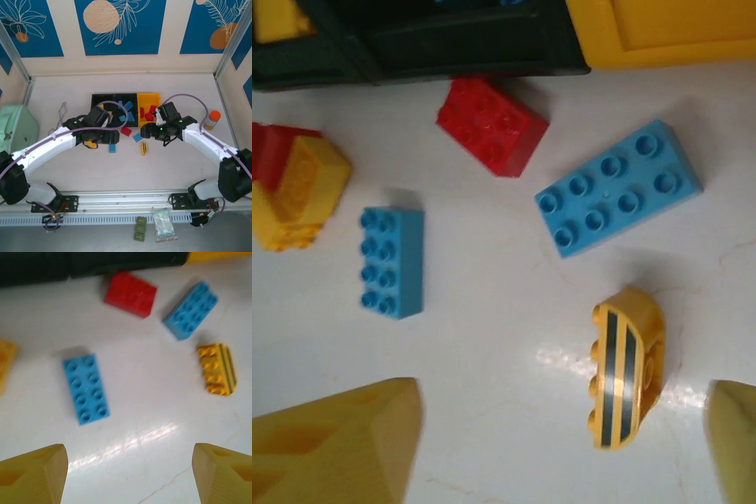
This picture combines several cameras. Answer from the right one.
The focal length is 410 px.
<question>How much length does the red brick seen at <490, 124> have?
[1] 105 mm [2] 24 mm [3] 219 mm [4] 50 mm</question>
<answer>4</answer>
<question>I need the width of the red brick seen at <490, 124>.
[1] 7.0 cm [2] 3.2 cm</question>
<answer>2</answer>
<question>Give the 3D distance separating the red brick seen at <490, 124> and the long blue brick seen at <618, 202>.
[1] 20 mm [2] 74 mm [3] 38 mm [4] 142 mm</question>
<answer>2</answer>
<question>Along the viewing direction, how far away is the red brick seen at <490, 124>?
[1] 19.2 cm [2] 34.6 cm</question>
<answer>1</answer>
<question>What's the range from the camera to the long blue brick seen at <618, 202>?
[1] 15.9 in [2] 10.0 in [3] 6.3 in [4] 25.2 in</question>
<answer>3</answer>
